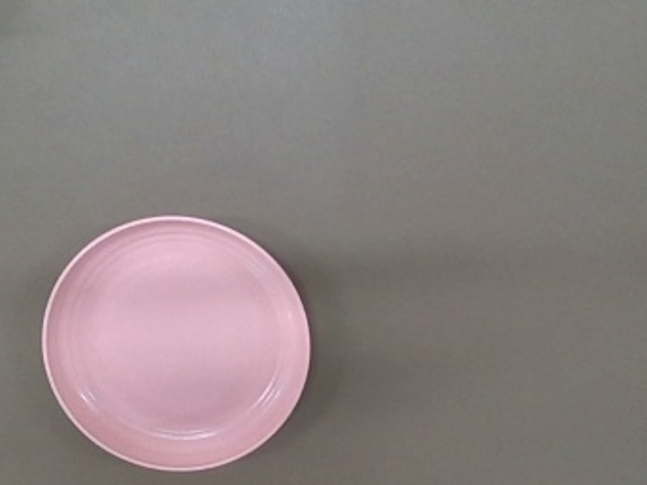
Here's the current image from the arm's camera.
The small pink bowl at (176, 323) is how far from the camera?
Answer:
The camera is 555 mm from the small pink bowl at (176, 323).
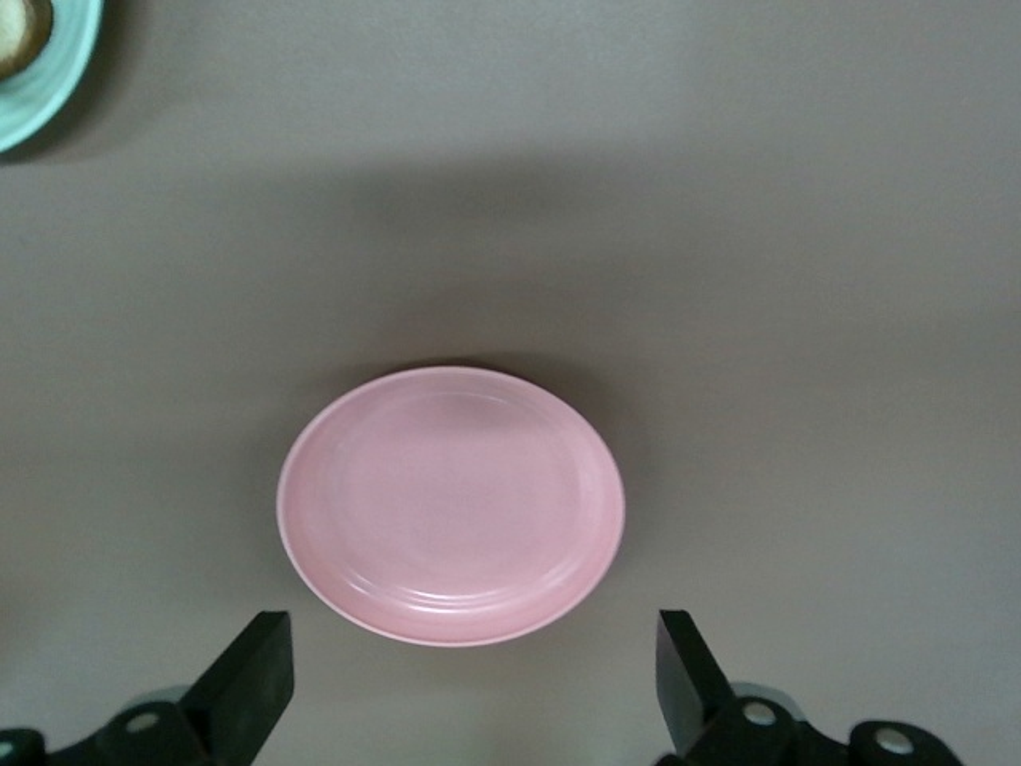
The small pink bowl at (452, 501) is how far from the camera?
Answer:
The camera is 374 mm from the small pink bowl at (452, 501).
